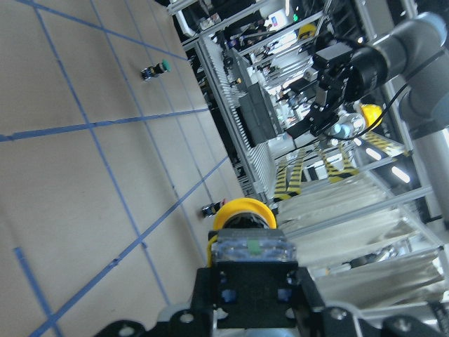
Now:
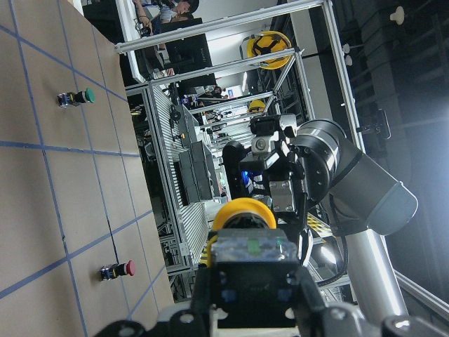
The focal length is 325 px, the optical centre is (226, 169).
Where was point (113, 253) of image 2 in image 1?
[207, 195]
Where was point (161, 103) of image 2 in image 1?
[213, 53]
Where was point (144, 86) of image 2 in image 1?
[195, 39]
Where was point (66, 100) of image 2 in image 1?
[148, 74]
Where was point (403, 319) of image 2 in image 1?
on the gripper
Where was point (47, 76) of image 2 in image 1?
[129, 56]
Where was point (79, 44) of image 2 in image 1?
[142, 18]
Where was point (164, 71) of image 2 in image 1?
[210, 19]
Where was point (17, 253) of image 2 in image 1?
[150, 201]
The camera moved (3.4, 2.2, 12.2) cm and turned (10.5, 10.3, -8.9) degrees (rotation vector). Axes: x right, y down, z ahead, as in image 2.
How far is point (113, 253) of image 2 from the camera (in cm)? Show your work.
Match in image 1: (207, 195)
Lens distortion: small
Corrected for the turn = (207, 195) rotated by (-10.5, -10.3, 8.9) degrees = (137, 250)
Disparity in x = 137 − 113 = 24 px
Pixels from centre = 137 − 226 = -89 px
Depth = (focal length × move right − pixels from centre × move ahead) ÷ disparity = (325 × 3.4 − (-89) × 12.2) ÷ 24 = (1105 − (-1085.8)) ÷ 24 = 2190.8 ÷ 24 = 91.3 cm
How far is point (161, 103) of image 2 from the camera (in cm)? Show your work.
Match in image 1: (213, 53)
Lens distortion: small
Corrected for the turn = (213, 53) rotated by (-10.5, -10.3, 8.9) degrees = (169, 110)
Disparity in x = 169 − 161 = 8 px, too small to triangulate
Estimated depth ≈ 219.3 cm
